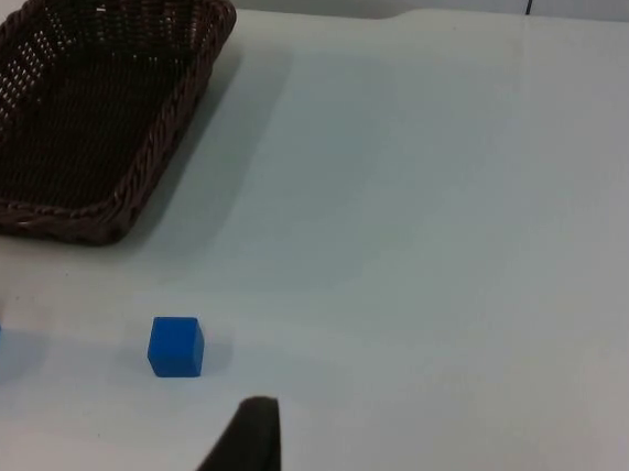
Q1. Where in the image do you see a small blue cube, and how far from the camera (in cm)?
A1. column 175, row 347, 42.8 centimetres

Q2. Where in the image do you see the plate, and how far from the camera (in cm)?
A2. I can't see the plate here.

Q3. depth of the point at column 402, row 59
Give it in cm.
A3. 67.6 centimetres

Q4. Find the basket. Give the pixel, then the depth in cm.
A4. column 167, row 132, 51.4 centimetres

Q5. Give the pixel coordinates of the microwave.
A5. There isn't a microwave in this view.

Q6. Are the camera and the point at column 299, row 437 less than 84 centimetres apart? Answer yes or no.
A6. Yes

